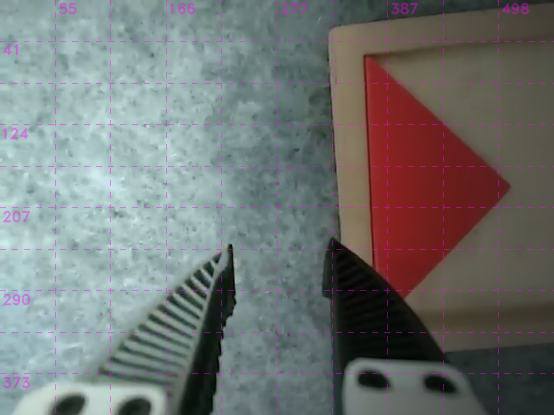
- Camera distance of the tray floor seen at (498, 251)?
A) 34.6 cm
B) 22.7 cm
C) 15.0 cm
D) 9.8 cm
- C) 15.0 cm
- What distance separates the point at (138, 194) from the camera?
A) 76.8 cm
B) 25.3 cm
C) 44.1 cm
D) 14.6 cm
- D) 14.6 cm
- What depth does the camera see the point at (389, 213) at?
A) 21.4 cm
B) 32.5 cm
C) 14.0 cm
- C) 14.0 cm
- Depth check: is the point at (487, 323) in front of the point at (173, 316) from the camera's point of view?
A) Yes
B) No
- B) No
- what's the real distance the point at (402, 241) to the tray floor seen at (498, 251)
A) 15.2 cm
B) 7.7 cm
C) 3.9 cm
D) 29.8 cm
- C) 3.9 cm
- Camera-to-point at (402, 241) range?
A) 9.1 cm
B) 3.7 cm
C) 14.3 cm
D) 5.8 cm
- C) 14.3 cm
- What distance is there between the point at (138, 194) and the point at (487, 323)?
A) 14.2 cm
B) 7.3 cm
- A) 14.2 cm
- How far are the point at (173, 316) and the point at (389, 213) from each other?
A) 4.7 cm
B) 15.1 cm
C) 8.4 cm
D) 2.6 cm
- C) 8.4 cm
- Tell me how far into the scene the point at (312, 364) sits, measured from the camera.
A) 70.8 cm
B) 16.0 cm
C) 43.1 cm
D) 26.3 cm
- B) 16.0 cm
